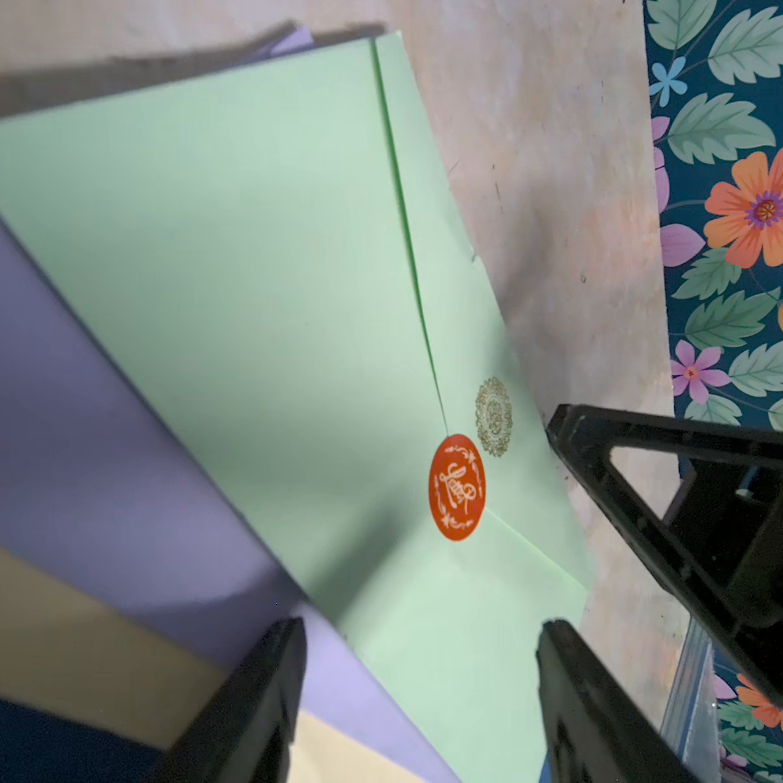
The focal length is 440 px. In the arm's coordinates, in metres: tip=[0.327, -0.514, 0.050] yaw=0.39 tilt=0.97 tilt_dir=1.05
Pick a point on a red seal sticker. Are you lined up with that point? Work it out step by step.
Red seal sticker: at (456, 487)
Where the gripper would land if lowered straight down: (344, 604)
Gap right in the image: about 0.045 m
Gap up in the image: about 0.024 m
Image right, in the arm's axes = (cos(yaw), sin(yaw)) = (cos(0.39), sin(0.39)) = (0.925, 0.380)
Image up, in the arm's axes = (-sin(yaw), cos(yaw)) = (-0.380, 0.925)
Move = gap right * image right + gap up * image up = 0.045 * (0.925, 0.380) + 0.024 * (-0.380, 0.925) = (0.033, 0.039) m
Target = tip + move = (0.327, -0.514) + (0.033, 0.039) = (0.360, -0.475) m
Length of the move = sqrt(0.033^2 + 0.039^2) = 0.051 m
Lined up (within 0.02 m)? 0.051 >= 0.02, so no
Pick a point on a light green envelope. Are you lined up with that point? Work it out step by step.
Light green envelope: at (228, 305)
Where the gripper would land if lowered straight down: (344, 604)
Gap right in the image: about -0.034 m
Gap up in the image: about 0.068 m
Image right, in the arm's axes = (cos(yaw), sin(yaw)) = (cos(0.39), sin(0.39)) = (0.925, 0.380)
Image up, in the arm's axes = (-sin(yaw), cos(yaw)) = (-0.380, 0.925)
Move = gap right * image right + gap up * image up = -0.034 * (0.925, 0.380) + 0.068 * (-0.380, 0.925) = (-0.057, 0.050) m
Target = tip + move = (0.327, -0.514) + (-0.057, 0.050) = (0.270, -0.464) m
Length of the move = sqrt((-0.057)^2 + 0.050^2) = 0.076 m
Lined up (within 0.02 m)? 0.076 >= 0.02, so no
